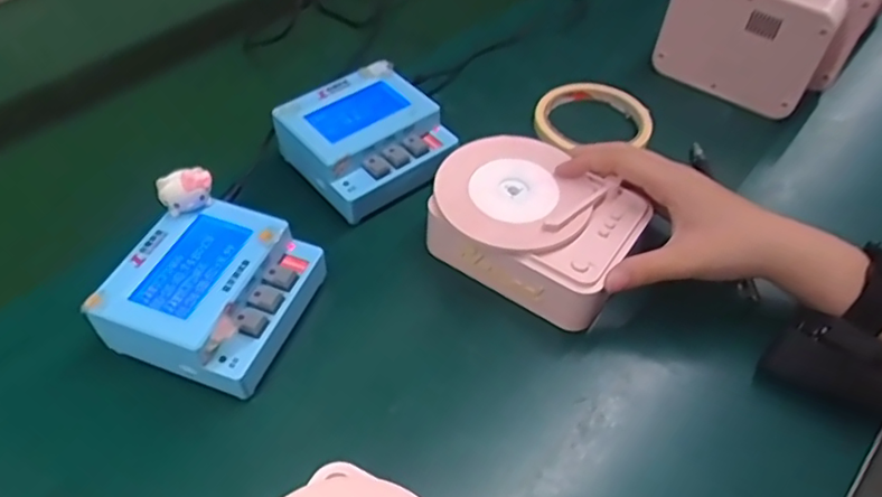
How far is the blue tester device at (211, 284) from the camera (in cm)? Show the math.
Opposite edges: (251, 209), (154, 366)
Real size ≈ 11.2 cm
Size in the image = √((251 − 154)² + (366 − 209)²) = 185 px
Focal length ≈ 650 px
Depth = focal length × real size / size in the image = 650 × 11.2 / 185 = 39.4 cm
